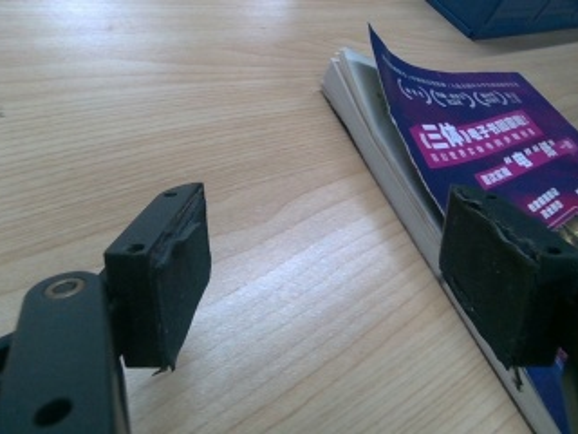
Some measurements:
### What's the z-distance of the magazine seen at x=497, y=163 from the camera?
Approximately 216 mm

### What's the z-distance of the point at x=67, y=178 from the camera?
Approximately 151 mm

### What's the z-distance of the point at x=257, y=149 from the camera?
Approximately 186 mm

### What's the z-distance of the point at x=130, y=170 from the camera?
Approximately 161 mm

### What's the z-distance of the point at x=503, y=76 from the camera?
Approximately 286 mm

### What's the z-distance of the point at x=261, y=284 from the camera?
Approximately 147 mm

